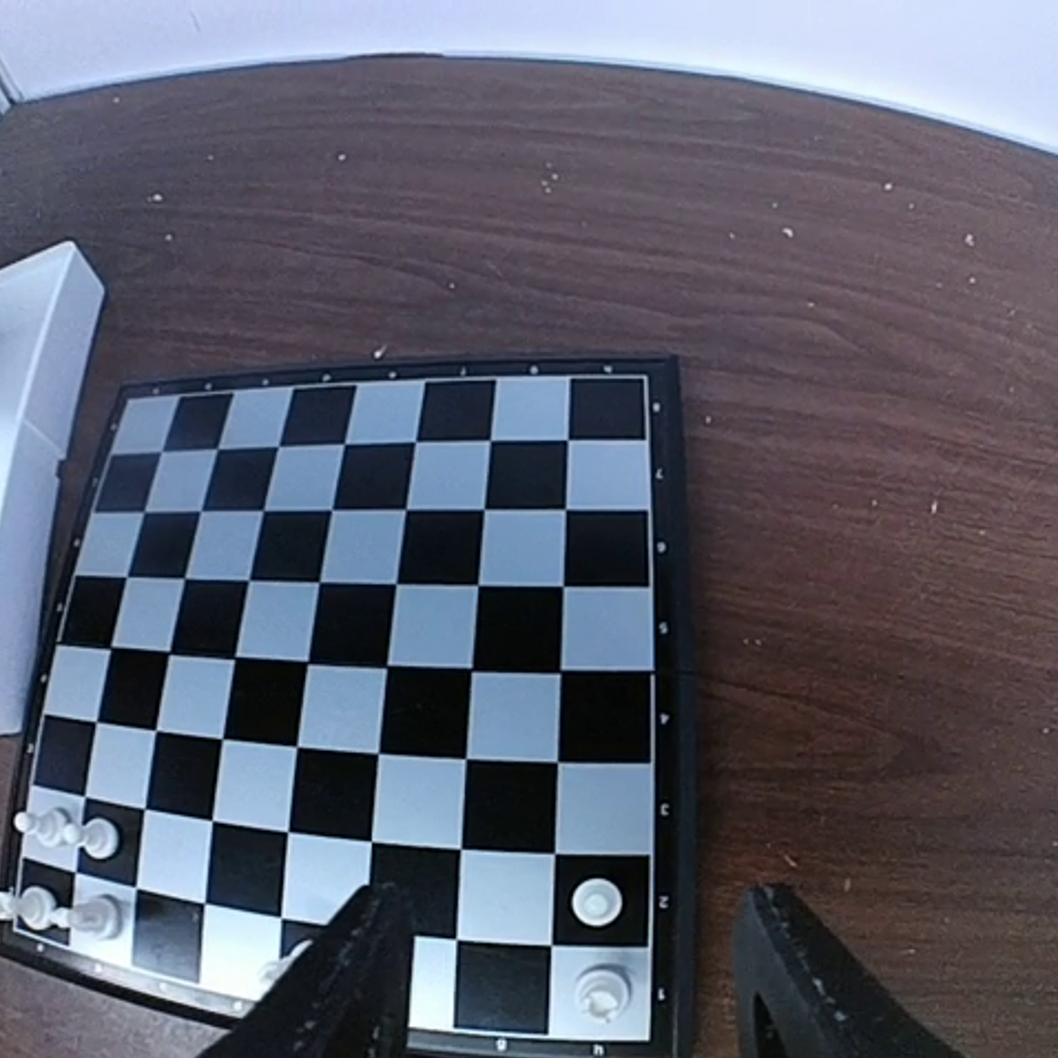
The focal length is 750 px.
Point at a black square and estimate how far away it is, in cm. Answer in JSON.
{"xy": [516, 618], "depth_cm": 27.1}
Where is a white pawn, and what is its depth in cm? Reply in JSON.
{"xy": [98, 839], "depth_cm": 23.5}
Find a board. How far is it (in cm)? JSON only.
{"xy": [368, 636], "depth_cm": 27.1}
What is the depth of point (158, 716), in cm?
26.1
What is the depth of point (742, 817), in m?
0.249
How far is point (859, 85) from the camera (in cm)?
44.8
